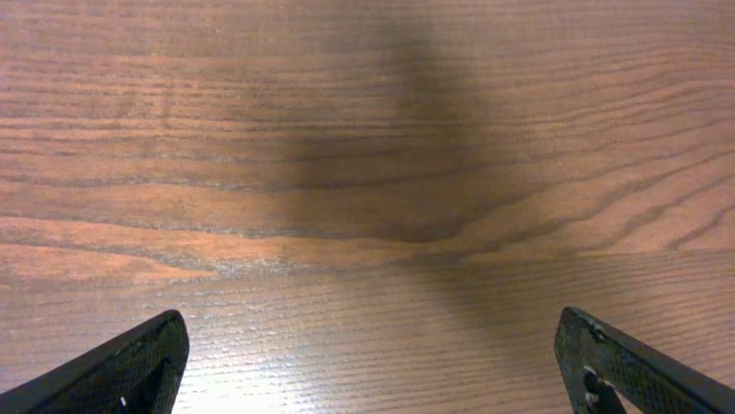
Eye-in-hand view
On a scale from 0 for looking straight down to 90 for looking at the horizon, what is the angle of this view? 13 deg
